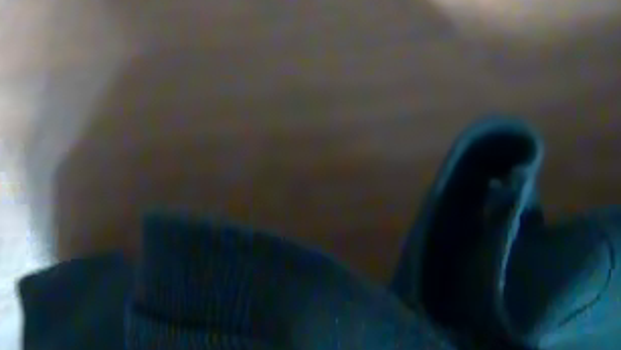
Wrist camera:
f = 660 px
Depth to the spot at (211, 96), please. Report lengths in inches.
It's about 9.2 in away.
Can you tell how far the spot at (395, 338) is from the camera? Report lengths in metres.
Roughly 0.102 m.
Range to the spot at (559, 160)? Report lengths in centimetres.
About 26.5 cm from the camera.
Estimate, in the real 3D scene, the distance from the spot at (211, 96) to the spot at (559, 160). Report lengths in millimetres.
Approximately 138 mm.
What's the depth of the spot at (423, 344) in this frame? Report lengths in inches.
It's 4.1 in away.
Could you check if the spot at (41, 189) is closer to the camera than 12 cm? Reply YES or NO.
NO.
